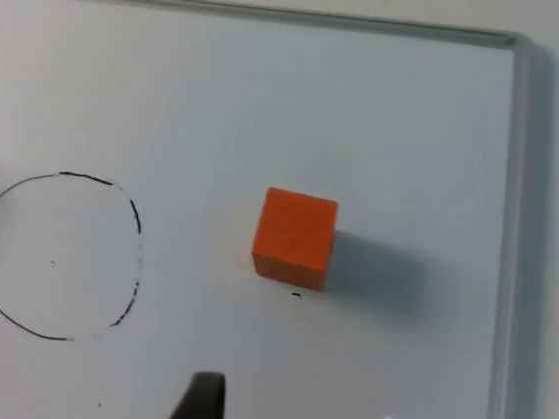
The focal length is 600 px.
1. Does the orange cube located at (295, 228) have a width above 25 mm?
Yes
2. From the camera's view, does the orange cube located at (295, 228) sit to the right or to the left of the hand-drawn black circle?
Right
3. Tell me whether the orange cube located at (295, 228) is left or right of the whiteboard located at (196, 111) in the image.
Right
4. Judging by the image, which way, down or up, should the whiteboard located at (196, 111) go to reach the hand-drawn black circle?
Down
5. Starting from the orange cube located at (295, 228), which way in the image do you go to reach the whiteboard located at (196, 111): up or down?
Up
